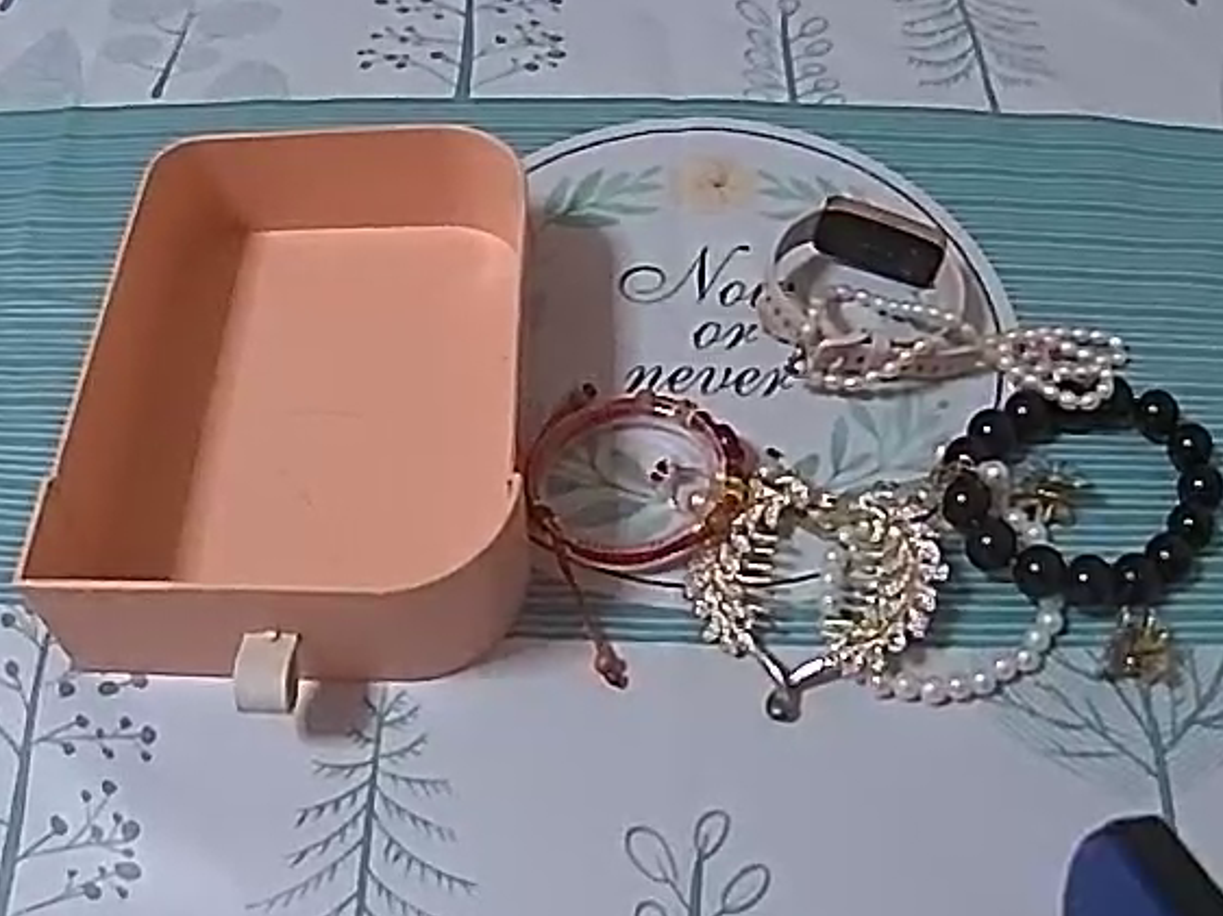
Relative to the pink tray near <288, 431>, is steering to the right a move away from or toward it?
away from
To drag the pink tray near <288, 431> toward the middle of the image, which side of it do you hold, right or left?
right
